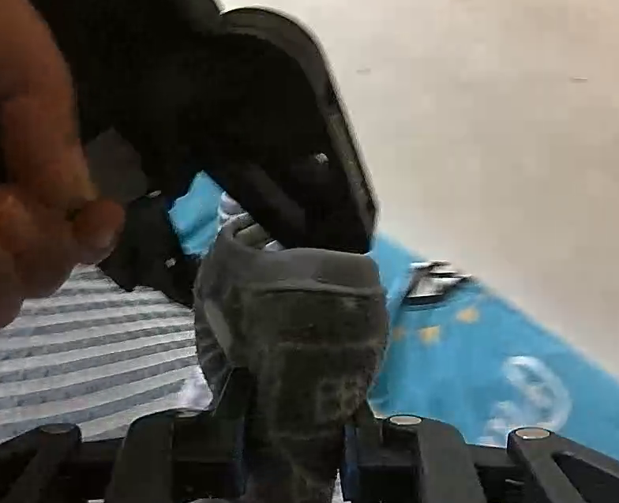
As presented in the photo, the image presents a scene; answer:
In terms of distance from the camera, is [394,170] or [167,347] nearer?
[167,347]

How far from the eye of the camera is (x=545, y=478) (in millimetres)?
73

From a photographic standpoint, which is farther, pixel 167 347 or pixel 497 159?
pixel 497 159

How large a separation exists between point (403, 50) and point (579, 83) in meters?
0.235

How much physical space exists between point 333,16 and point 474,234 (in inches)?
14.16

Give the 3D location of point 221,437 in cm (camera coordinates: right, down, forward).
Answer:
(-1.4, 3.0, 9.0)

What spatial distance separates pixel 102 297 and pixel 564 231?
0.530 metres

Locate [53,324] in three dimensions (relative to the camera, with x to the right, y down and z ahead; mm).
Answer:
(-213, 61, 455)

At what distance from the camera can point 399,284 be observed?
2.053 ft

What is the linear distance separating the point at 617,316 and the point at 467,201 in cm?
23.6

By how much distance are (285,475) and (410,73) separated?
702 millimetres

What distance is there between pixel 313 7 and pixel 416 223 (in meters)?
0.342

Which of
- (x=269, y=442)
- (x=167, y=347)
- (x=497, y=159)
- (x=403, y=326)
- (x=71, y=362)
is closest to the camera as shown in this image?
(x=269, y=442)

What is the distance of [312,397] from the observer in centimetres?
10.8

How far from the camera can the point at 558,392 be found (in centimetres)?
56.3

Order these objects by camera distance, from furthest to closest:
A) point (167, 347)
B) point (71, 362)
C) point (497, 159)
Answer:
point (497, 159), point (167, 347), point (71, 362)

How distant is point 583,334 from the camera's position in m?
0.654

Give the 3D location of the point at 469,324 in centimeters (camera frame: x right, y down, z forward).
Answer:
(16.9, 7.7, 60.4)

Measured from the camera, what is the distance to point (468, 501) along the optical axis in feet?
0.226

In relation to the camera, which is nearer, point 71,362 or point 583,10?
point 71,362

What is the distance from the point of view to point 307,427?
0.109m

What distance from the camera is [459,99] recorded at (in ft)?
2.356

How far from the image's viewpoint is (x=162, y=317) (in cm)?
57.7
